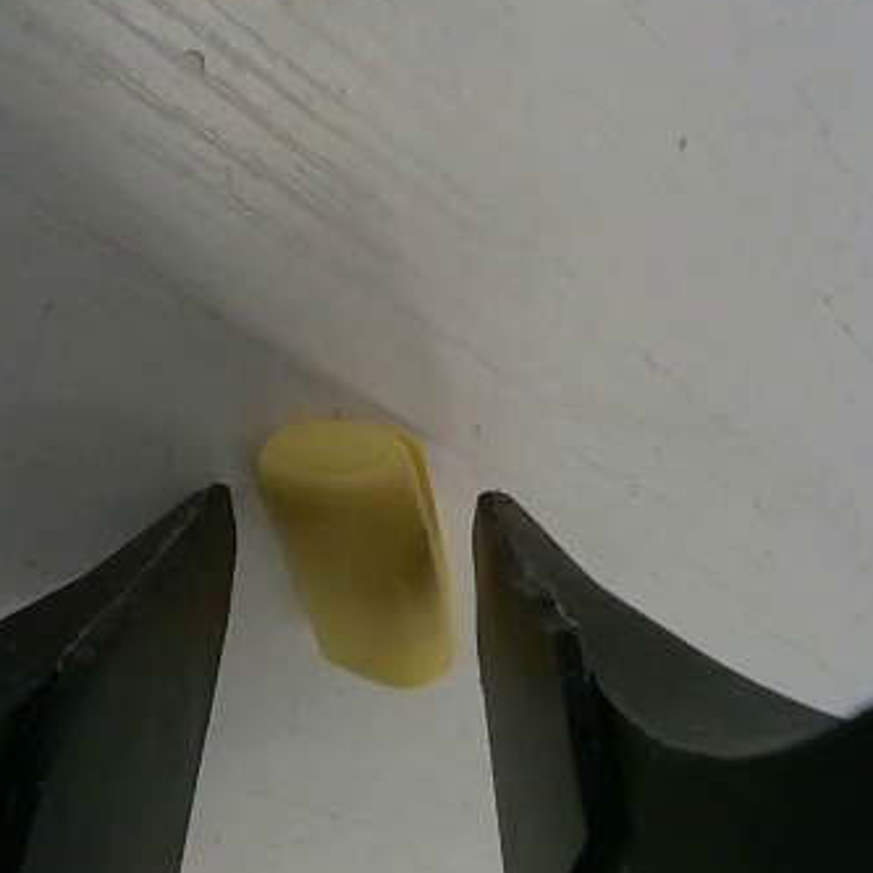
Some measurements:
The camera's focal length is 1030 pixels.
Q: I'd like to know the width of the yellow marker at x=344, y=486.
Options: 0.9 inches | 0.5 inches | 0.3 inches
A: 0.9 inches
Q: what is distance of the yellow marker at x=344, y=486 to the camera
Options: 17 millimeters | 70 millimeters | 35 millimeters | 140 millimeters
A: 140 millimeters
